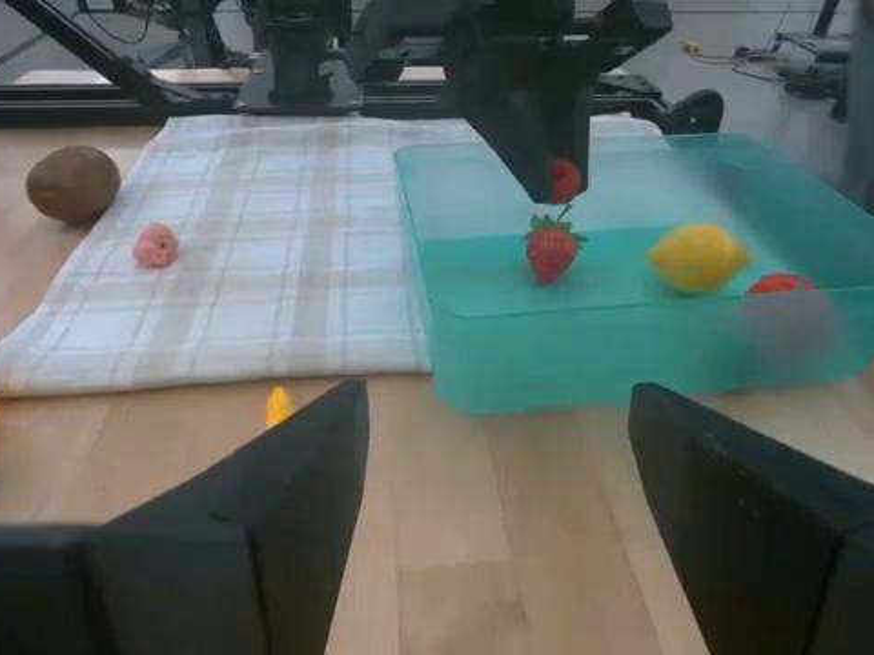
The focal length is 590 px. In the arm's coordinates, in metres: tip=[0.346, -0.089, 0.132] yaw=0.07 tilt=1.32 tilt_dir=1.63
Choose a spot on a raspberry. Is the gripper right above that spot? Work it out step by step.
Raspberry: at (561, 179)
Spot straight below the gripper: below the picture
Offset right in the picture ≈ 0.054 m
Offset up in the picture ≈ 0.214 m
Picture right, in the arm's axes = (cos(yaw), sin(yaw)) = (cos(0.07), sin(0.07)) = (0.998, 0.070)
Picture up, in the arm's axes = (-sin(yaw), cos(yaw)) = (-0.070, 0.998)
Move = offset right × picture right + offset up × picture up = 0.054 × (0.998, 0.070) + 0.214 × (-0.070, 0.998) = (0.039, 0.217) m
New position = tip + move = (0.346, -0.089) + (0.039, 0.217) = (0.385, 0.128) m
Distance to move = √(0.039² + 0.217²) = 0.220 m
Lined up (within 0.02 m)? 0.220 ≥ 0.02, so no
